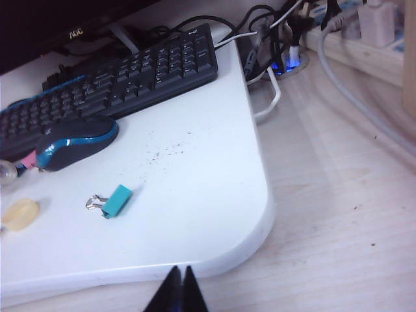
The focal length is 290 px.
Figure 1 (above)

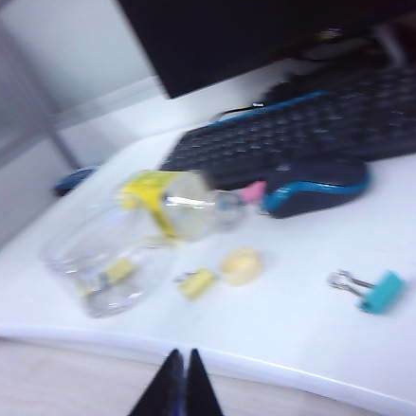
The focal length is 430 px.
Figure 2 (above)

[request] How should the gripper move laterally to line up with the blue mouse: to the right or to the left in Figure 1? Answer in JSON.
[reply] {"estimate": "left"}
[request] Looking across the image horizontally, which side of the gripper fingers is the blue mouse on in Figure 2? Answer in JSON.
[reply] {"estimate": "right"}
